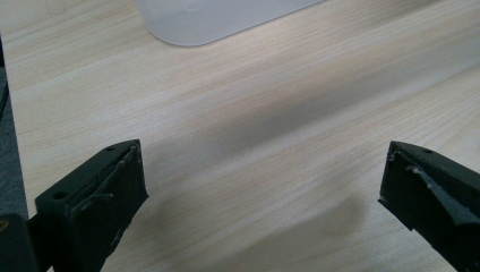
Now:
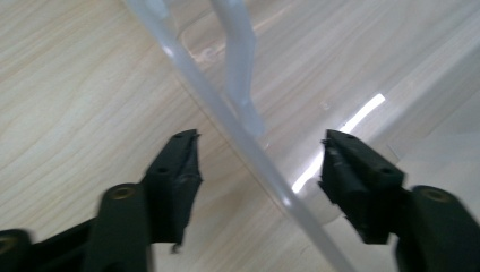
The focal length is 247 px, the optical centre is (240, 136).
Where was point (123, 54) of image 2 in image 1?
out of view
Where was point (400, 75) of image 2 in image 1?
out of view
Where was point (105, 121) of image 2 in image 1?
out of view
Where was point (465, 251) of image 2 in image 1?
on the gripper
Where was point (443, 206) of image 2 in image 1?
on the gripper
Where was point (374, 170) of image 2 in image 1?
on the gripper
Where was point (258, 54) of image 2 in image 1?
out of view
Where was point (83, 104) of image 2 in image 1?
out of view
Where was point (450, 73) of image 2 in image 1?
out of view
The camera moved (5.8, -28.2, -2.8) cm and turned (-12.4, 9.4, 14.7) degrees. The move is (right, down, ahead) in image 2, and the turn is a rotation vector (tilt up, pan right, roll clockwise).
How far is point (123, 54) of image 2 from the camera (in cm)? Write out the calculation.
In image 1: out of view, so can't triangulate
Depth ≈ 17.3 cm
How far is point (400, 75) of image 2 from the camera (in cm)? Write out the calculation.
In image 1: out of view, so can't triangulate
Depth ≈ 19.4 cm
